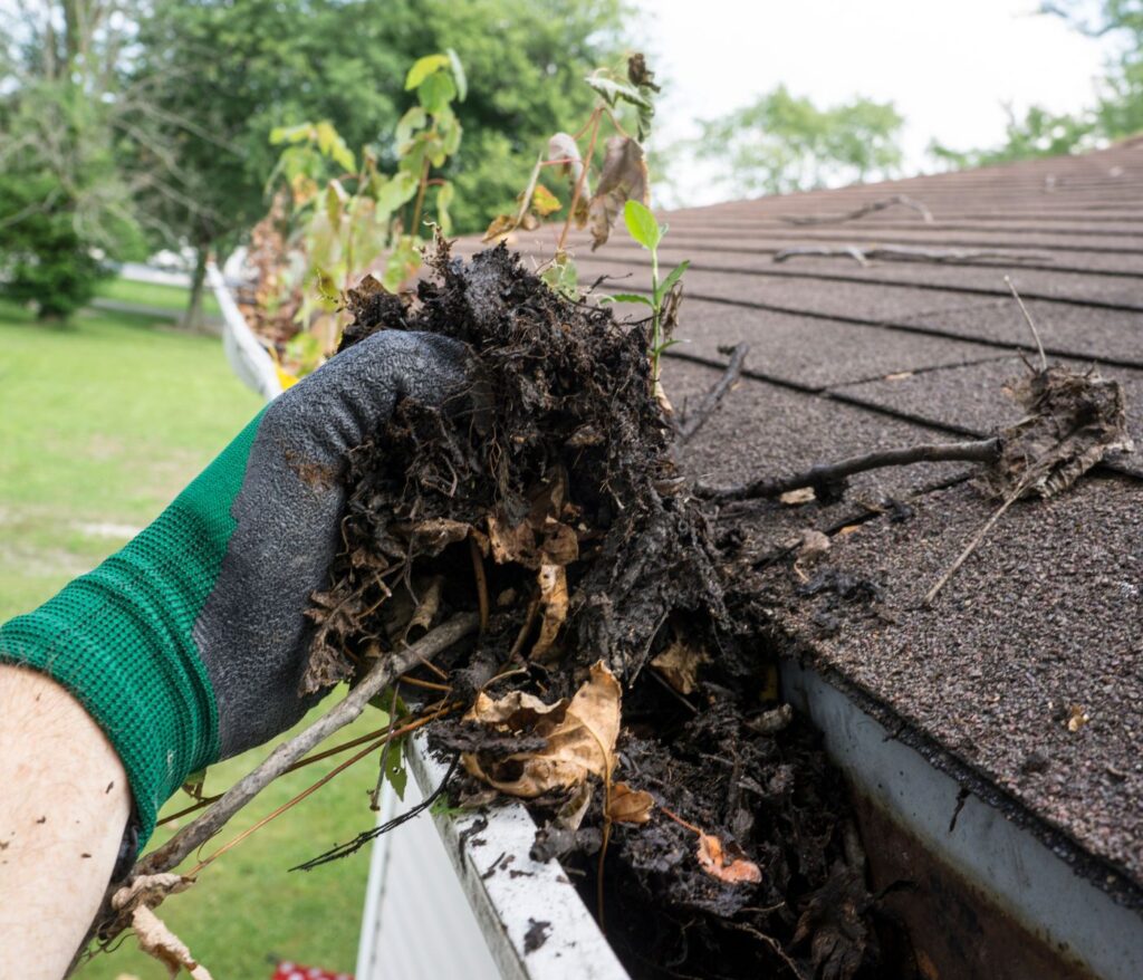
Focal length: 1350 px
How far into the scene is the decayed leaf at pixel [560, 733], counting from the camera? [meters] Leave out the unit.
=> 0.696
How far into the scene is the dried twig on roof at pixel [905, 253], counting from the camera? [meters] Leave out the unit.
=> 1.623
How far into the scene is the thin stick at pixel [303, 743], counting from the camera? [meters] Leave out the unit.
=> 0.709
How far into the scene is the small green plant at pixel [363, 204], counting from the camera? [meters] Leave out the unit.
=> 1.413
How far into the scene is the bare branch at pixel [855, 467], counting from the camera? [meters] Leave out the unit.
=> 0.836
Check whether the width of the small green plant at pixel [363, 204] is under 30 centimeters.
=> Yes.
